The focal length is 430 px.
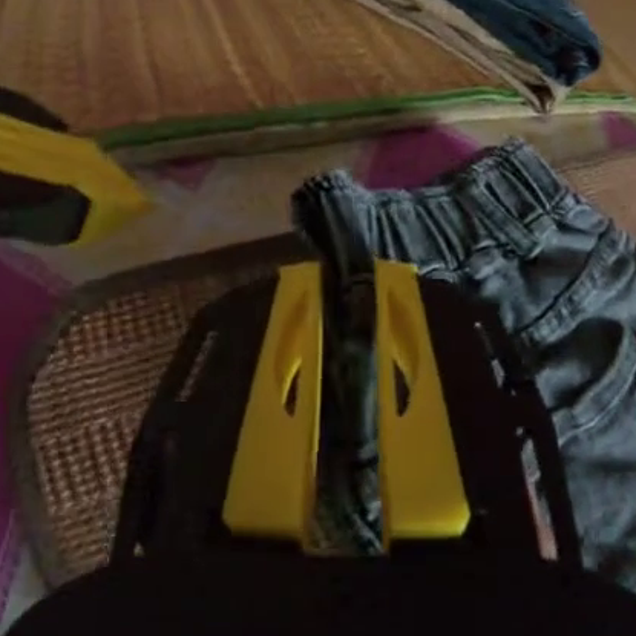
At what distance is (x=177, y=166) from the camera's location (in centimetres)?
25.1

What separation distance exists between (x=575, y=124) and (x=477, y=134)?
0.187 metres

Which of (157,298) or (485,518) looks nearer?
(485,518)

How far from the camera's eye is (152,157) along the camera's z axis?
248 millimetres

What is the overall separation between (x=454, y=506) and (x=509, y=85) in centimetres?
41.4

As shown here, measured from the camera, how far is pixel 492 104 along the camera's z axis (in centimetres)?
34.5

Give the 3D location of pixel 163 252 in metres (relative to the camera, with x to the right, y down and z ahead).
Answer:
(-0.087, -0.035, 0.232)

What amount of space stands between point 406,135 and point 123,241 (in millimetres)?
223

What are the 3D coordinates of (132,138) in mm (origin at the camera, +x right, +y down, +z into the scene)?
(-120, -110, 247)

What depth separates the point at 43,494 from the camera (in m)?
0.183

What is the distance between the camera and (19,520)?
0.575ft

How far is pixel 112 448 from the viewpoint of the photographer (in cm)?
19.5

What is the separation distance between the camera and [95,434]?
0.196 metres

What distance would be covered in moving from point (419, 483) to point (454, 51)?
1.394ft

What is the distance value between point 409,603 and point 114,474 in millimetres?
183

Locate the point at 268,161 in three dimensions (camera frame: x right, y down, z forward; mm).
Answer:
(-33, -101, 270)

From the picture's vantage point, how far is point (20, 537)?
0.173 metres

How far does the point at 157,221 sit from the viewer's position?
9.29 inches

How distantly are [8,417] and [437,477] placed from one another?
0.717 feet

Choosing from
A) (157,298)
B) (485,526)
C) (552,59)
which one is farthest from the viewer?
(552,59)

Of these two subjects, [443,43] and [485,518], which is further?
[443,43]

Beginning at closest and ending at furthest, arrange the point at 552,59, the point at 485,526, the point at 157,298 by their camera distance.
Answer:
the point at 485,526
the point at 157,298
the point at 552,59
